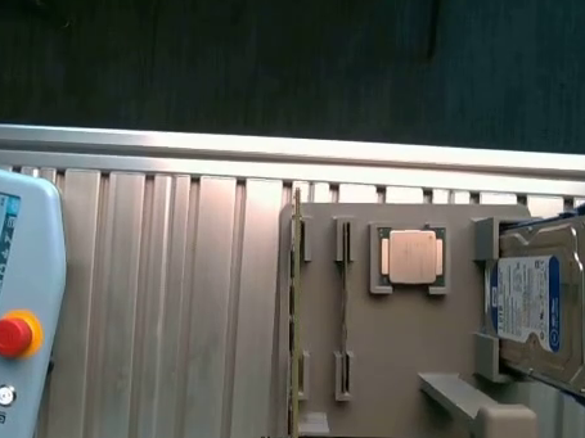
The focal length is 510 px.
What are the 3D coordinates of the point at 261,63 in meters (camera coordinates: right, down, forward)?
(-0.081, -0.399, 1.334)

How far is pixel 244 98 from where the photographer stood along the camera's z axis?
1319mm

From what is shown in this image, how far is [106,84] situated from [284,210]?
1.054 metres

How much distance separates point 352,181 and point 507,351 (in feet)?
0.595

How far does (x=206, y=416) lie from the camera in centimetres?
41.4

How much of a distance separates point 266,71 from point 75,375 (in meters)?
1.055

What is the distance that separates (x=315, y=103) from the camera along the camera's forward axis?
4.347 feet

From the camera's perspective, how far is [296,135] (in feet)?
4.304

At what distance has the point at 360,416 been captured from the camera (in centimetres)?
40.7

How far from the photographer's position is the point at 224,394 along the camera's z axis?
417mm

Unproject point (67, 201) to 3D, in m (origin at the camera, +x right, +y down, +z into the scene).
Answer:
(-0.196, -0.016, 0.435)

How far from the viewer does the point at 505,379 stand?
0.379 m

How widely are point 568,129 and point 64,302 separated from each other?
52.19 inches

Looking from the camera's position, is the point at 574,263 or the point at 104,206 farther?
the point at 104,206

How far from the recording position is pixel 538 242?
0.336 meters

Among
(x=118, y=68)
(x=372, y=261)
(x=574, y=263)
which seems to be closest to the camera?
(x=574, y=263)

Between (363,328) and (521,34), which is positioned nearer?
(363,328)

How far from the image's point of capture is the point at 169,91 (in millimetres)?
1314

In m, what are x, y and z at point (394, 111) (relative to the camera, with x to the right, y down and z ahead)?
(0.259, -0.274, 1.331)

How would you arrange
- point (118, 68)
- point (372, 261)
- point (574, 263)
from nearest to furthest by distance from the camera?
1. point (574, 263)
2. point (372, 261)
3. point (118, 68)

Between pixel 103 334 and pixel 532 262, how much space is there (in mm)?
340

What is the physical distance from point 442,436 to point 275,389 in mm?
143

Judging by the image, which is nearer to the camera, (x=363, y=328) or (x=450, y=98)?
(x=363, y=328)
